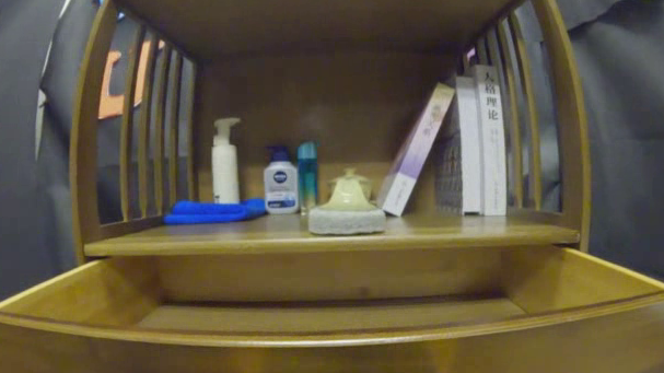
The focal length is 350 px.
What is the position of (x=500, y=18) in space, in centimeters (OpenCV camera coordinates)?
(25.9, -33.0, 45.6)

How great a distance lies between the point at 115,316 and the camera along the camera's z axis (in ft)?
1.023

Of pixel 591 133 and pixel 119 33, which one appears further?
pixel 119 33

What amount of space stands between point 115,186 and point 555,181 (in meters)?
1.417

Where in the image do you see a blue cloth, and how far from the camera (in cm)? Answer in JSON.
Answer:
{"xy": [211, 212], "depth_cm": 53.0}

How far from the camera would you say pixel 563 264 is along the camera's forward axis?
0.962ft

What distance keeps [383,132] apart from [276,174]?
22.5 centimetres

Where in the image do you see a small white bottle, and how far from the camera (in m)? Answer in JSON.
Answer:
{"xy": [280, 182], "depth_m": 0.640}

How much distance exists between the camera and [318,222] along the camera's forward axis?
33.5 centimetres

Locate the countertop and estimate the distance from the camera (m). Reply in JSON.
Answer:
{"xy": [466, 231], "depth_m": 0.332}

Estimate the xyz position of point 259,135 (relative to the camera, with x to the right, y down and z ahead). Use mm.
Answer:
(-142, -121, 687)

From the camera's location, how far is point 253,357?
0.416ft

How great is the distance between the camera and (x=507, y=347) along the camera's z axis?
0.126 metres

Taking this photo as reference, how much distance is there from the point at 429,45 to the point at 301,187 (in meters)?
0.415

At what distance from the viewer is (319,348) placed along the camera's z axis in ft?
0.415

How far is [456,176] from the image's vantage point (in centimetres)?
53.2

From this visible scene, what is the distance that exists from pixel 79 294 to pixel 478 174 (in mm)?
542

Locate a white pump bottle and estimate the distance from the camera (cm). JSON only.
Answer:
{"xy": [225, 162], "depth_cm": 60.1}

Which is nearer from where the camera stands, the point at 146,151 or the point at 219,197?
the point at 146,151

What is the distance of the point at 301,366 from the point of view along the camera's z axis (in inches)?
4.98

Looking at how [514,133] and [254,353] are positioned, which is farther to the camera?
[514,133]
